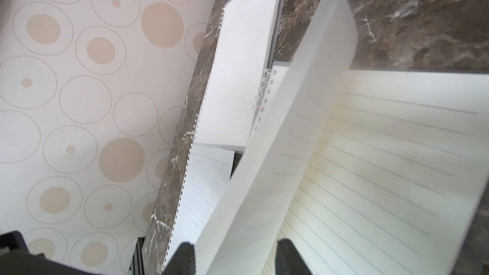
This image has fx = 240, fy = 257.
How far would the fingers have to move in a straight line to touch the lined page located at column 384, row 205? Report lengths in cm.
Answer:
The Euclidean distance from the gripper fingertips to the lined page located at column 384, row 205 is 8.6 cm.
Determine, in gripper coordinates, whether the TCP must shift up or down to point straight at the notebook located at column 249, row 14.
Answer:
In the tool frame, the vertical direction toward the notebook located at column 249, row 14 is up.
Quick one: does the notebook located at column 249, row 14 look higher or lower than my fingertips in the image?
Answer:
The notebook located at column 249, row 14 is higher in the image.
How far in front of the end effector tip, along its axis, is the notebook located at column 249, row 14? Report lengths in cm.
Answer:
The forward offset of the notebook located at column 249, row 14 from the gripper's fingertips along the approach axis is 32.1 cm.
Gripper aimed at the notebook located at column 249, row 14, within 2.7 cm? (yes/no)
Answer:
no
